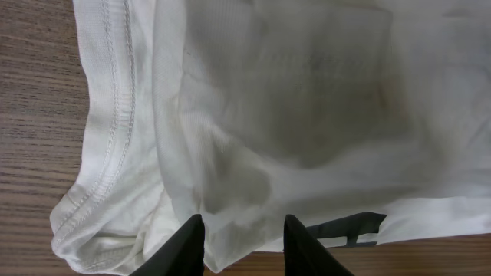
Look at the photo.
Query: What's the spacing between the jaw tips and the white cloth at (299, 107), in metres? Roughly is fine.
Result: 0.07
